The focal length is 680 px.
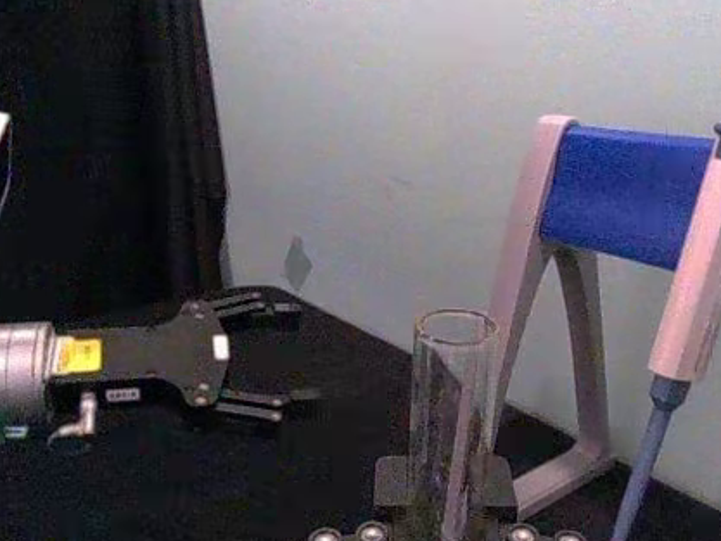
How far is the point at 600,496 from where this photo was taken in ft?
1.595

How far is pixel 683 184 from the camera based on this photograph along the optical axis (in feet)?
1.085

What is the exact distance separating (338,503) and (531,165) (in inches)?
10.74

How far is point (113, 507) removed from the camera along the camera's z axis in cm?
49.1

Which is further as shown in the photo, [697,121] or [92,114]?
[92,114]

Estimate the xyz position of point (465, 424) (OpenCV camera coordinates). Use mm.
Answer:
(21, 30, 132)

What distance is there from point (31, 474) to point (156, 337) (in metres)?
0.204

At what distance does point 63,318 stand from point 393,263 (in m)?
0.524

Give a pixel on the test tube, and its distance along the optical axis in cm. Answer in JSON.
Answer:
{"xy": [450, 398], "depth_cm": 13.1}

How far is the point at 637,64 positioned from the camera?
0.459 meters

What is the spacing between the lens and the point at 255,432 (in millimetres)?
397

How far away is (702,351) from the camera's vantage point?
302 millimetres

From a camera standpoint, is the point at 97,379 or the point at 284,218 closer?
the point at 97,379

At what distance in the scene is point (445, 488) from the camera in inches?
5.36

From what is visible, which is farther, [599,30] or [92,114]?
[92,114]

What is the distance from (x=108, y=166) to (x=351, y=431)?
60.4cm

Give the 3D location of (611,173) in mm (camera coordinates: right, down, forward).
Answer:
(139, -54, 367)

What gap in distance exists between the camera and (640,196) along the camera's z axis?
351mm
